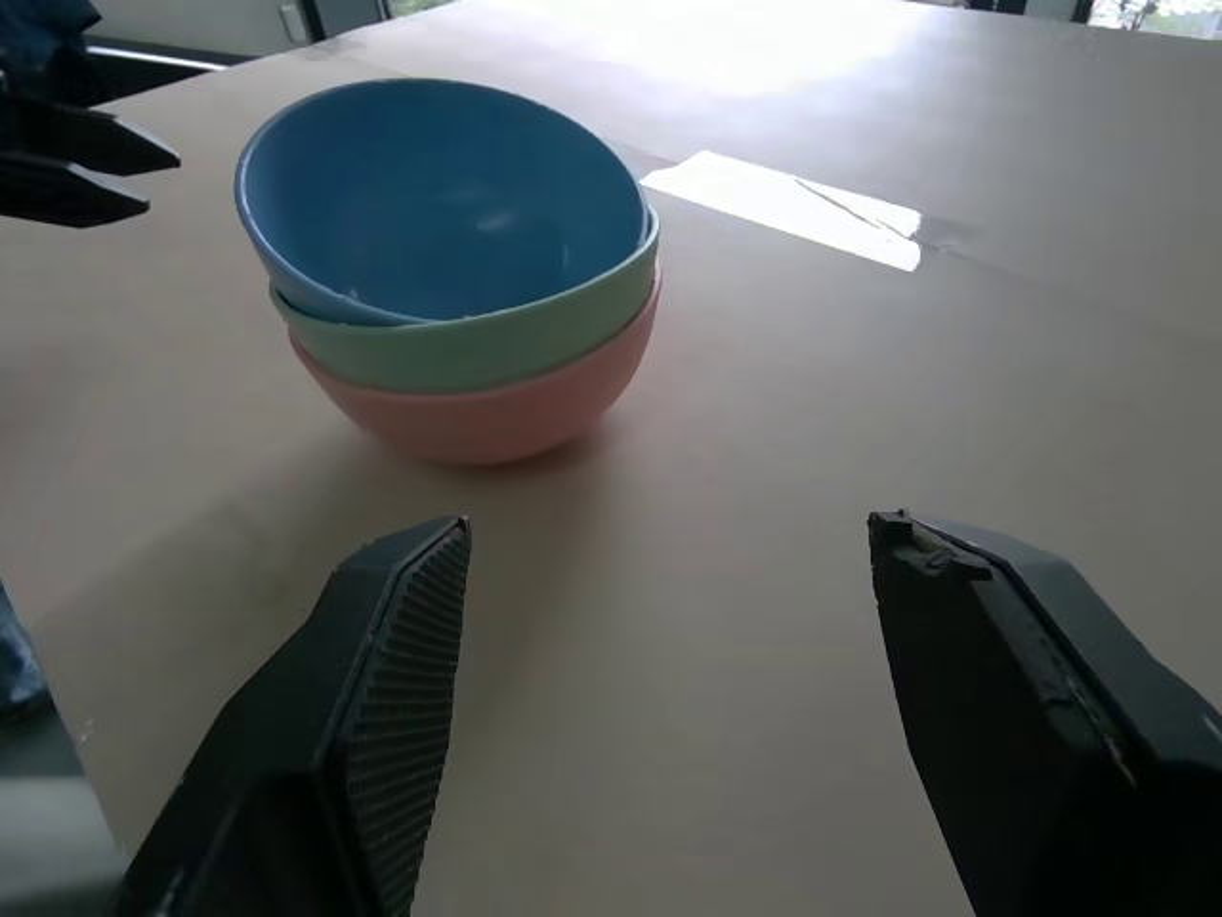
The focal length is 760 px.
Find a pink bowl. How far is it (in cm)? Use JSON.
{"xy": [487, 405], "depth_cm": 22.8}
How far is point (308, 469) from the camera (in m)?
0.283
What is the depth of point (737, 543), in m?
0.243
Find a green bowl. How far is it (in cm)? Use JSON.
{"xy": [501, 337], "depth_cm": 21.2}
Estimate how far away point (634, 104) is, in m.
0.537
